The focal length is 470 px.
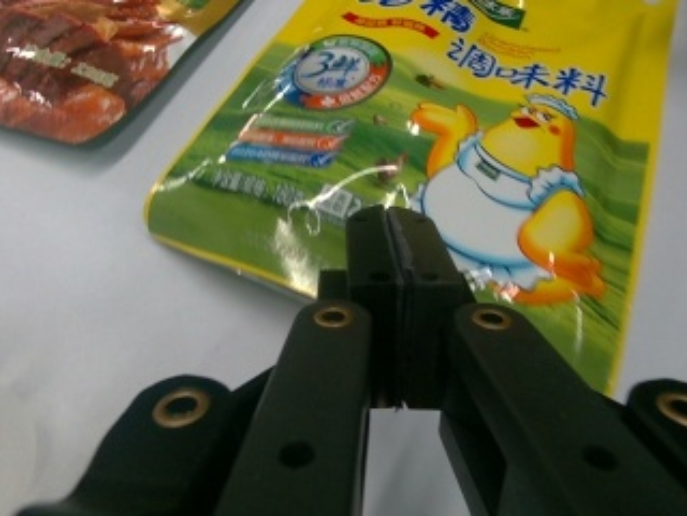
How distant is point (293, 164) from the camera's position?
0.144 metres

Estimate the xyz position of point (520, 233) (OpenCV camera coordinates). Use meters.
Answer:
(0.051, -0.007, 0.132)

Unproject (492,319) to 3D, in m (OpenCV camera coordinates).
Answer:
(0.025, 0.010, 0.076)

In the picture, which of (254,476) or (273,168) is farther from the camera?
(273,168)

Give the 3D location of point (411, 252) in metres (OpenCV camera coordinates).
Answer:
(0.013, -0.001, 0.090)

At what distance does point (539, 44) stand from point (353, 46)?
72 mm

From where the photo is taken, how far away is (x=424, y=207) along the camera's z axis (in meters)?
0.134

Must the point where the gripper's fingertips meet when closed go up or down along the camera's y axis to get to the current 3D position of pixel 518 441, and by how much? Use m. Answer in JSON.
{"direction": "down", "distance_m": 0.020}

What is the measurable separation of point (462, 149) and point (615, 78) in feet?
0.249

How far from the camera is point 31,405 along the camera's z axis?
0.130m

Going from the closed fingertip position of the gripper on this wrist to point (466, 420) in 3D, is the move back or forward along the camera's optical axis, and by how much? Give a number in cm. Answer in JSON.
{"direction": "back", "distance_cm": 3.6}

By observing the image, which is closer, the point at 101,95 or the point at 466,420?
the point at 466,420

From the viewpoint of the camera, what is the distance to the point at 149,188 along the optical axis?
17.2 centimetres

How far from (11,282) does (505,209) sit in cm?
15.6

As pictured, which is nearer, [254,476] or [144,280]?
[254,476]

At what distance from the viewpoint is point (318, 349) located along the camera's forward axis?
0.069m

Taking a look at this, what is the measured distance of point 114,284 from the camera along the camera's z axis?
0.492 feet

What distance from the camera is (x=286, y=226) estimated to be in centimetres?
13.7

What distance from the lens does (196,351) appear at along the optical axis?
0.138 metres

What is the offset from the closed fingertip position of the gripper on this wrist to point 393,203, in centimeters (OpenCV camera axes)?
(0.2, -1.8, 2.3)

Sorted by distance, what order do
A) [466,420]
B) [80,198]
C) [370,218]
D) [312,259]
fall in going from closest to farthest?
[466,420], [370,218], [312,259], [80,198]

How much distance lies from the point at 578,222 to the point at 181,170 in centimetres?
12.7

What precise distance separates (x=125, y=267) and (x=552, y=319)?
13.2 cm

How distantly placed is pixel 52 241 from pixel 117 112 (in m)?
0.056

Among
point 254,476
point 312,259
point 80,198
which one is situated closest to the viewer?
point 254,476

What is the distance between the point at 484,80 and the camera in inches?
6.32

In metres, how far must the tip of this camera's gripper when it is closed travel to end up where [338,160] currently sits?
0.047
